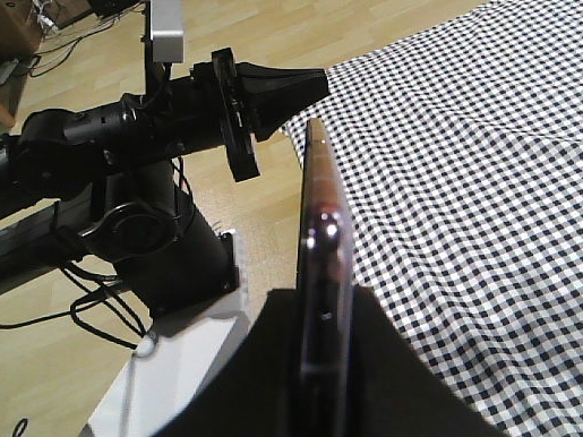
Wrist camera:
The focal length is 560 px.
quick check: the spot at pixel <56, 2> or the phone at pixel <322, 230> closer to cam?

phone at pixel <322, 230>

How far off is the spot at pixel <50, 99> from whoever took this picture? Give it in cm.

281.5

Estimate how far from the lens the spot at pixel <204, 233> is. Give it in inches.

21.7

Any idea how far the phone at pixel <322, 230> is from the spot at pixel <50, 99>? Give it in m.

3.021

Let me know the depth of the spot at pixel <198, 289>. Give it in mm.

568

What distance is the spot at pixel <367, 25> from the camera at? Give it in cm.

234.8

